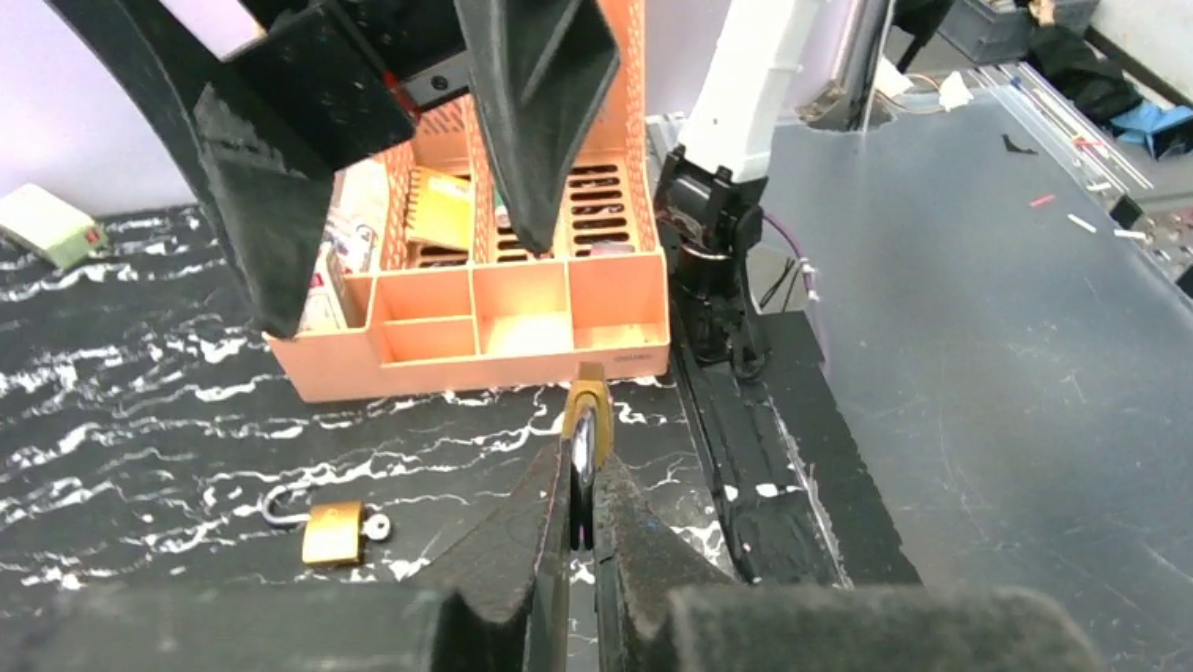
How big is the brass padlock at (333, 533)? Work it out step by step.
Actual span ≈ 4.6 cm
Opposite edges: (333, 504), (333, 563)
Span in the image = 563 − 504 = 59 px
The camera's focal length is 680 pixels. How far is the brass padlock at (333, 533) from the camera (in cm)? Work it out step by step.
Distance from the camera = focal length × actual span / span in the image = 680 × 4.6 / 59 = 53.0 cm
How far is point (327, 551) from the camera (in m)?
0.502
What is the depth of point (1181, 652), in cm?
46.0
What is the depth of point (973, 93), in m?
0.868
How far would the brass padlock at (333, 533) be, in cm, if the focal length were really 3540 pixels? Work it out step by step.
Distance from the camera = focal length × actual span / span in the image = 3540 × 4.6 / 59 = 276.0 cm
